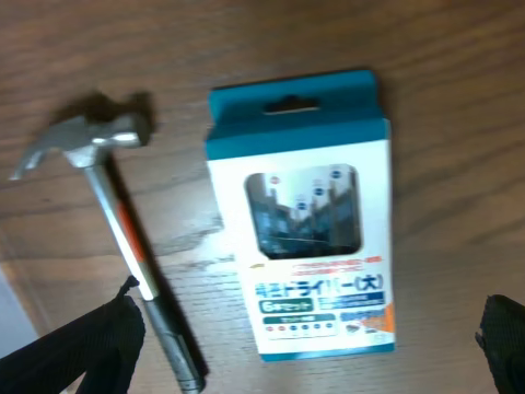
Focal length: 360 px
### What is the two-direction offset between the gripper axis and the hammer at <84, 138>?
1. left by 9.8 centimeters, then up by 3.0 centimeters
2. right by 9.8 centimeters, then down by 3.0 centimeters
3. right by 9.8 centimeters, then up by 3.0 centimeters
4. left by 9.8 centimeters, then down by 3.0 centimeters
1

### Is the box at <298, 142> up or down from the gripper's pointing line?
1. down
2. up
2

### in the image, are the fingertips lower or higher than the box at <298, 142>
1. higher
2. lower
2

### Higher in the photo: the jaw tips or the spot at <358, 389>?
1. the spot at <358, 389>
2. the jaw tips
2

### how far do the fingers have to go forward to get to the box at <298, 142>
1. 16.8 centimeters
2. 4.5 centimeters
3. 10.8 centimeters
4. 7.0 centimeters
4

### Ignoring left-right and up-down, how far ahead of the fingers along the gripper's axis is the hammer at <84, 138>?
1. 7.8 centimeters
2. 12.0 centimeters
1

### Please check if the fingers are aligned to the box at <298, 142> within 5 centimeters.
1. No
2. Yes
2

